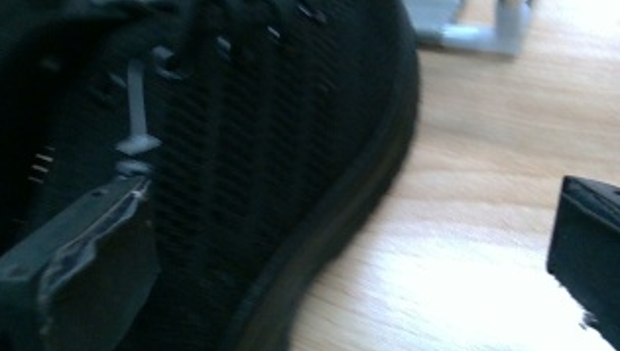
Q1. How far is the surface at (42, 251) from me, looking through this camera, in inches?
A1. About 2.4 inches from the camera.

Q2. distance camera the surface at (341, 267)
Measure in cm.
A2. Somewhere near 16.6 centimetres.

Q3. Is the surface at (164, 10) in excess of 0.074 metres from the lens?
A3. yes

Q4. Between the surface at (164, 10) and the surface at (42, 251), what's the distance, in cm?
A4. Just about 8.2 centimetres.

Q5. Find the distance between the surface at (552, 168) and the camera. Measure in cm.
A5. The depth is 16.4 centimetres.

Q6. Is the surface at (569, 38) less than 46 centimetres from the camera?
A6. yes

